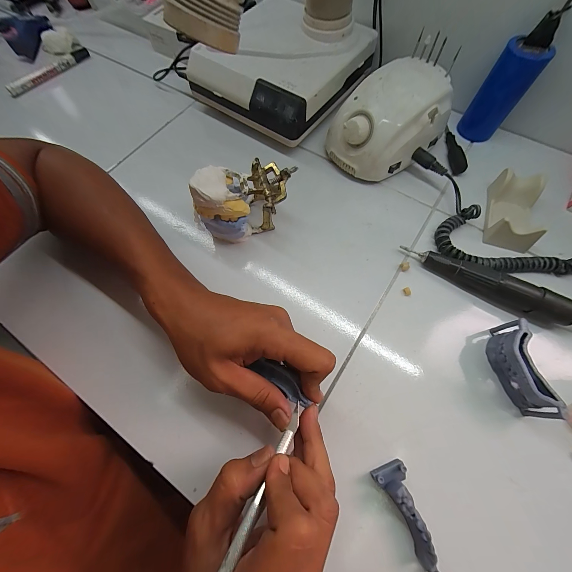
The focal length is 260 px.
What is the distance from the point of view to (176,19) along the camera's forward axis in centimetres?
19.5

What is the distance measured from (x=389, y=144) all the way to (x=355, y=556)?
395mm

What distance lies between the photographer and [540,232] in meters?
0.28

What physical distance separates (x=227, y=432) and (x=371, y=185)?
0.34m

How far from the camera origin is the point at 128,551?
9.76 inches

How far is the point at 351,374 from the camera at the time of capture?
0.846 ft

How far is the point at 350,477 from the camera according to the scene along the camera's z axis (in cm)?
22.4

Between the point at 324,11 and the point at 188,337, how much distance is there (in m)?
0.40

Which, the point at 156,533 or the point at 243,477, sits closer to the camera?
the point at 243,477

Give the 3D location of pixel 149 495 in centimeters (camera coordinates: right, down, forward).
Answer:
(-14.5, 22.4, 27.6)

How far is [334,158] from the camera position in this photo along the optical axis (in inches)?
13.77

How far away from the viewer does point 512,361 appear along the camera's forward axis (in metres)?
0.23

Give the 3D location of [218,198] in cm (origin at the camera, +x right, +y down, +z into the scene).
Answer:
(-6.6, -8.6, 25.4)

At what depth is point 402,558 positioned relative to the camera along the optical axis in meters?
0.20

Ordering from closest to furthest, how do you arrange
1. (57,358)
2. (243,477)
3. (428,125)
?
(243,477), (57,358), (428,125)

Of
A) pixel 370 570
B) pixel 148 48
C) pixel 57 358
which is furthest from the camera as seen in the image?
pixel 148 48

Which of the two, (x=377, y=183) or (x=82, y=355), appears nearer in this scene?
(x=82, y=355)

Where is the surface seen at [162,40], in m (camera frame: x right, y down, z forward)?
(-0.190, -0.379, 0.399)

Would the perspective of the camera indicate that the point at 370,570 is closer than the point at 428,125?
Yes

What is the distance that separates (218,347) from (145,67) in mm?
483

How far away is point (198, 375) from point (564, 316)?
1.123 ft

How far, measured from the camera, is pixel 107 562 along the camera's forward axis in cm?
23.3

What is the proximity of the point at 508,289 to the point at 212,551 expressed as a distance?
330 mm
